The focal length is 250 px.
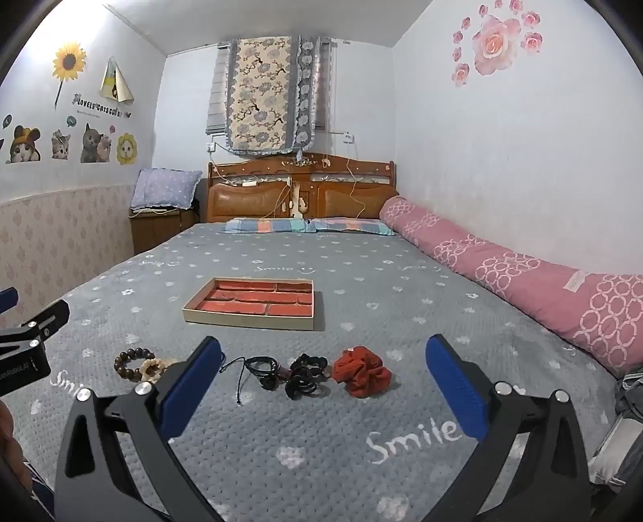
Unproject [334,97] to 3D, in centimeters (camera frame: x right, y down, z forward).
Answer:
(12.3, -161.7, 202.0)

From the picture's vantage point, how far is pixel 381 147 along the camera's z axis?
2205 millimetres

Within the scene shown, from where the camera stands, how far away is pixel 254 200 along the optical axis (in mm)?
2080

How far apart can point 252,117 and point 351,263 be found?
5.821ft

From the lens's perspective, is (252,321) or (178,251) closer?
(252,321)

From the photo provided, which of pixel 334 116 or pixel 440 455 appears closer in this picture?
pixel 440 455

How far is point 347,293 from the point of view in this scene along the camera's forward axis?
2.539ft

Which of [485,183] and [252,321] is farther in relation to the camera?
[485,183]

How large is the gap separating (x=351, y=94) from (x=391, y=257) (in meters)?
1.818

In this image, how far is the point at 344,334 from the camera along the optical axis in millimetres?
552

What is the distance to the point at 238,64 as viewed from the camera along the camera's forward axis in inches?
69.30

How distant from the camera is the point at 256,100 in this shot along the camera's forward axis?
6.251 feet

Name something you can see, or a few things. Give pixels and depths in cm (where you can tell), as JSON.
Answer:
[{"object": "pink bolster", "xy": [522, 273], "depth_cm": 64.9}, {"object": "orange scrunchie", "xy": [361, 372], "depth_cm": 34.8}, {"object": "brown bead bracelet", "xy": [133, 363]}, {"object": "black cord bracelet", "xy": [259, 367]}, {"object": "cream scrunchie", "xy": [152, 368], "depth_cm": 34.8}, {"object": "shallow tray", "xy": [249, 319], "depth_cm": 55.4}]

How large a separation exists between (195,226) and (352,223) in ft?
4.248

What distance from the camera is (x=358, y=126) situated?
2126 mm

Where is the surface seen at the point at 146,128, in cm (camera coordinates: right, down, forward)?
(-180.1, -139.2, 177.8)

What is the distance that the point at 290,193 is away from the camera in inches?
83.93

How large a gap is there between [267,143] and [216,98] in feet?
2.523
